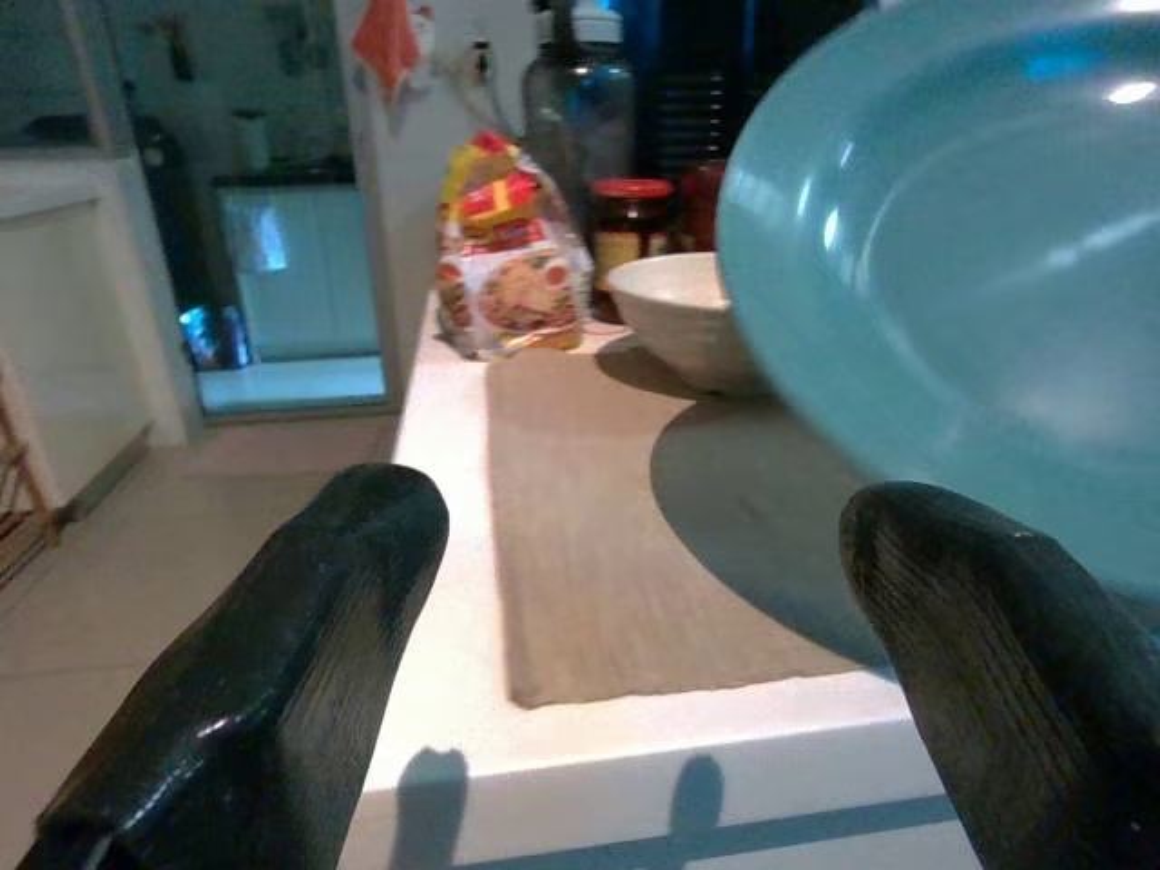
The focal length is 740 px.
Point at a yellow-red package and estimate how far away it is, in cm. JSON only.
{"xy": [513, 280], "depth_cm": 48.9}
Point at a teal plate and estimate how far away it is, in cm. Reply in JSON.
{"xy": [939, 216], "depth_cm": 23.5}
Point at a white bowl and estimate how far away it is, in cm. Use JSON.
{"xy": [675, 327], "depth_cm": 38.7}
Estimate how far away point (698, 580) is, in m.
0.259
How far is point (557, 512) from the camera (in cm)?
30.2
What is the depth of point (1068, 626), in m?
0.064
